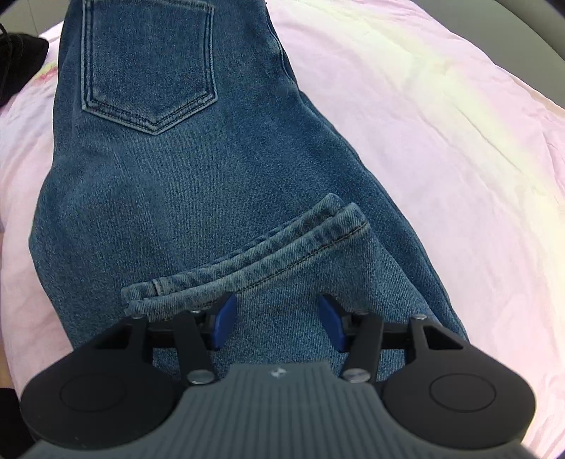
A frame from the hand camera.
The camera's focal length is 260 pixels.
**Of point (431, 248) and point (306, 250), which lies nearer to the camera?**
Point (306, 250)

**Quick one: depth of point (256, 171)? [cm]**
18.6cm

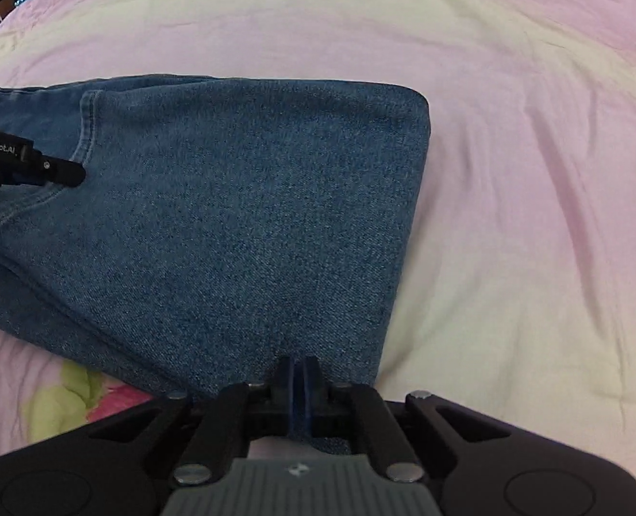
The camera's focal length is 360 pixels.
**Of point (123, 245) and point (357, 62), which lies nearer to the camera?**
Point (123, 245)

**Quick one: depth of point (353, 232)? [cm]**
14.9cm

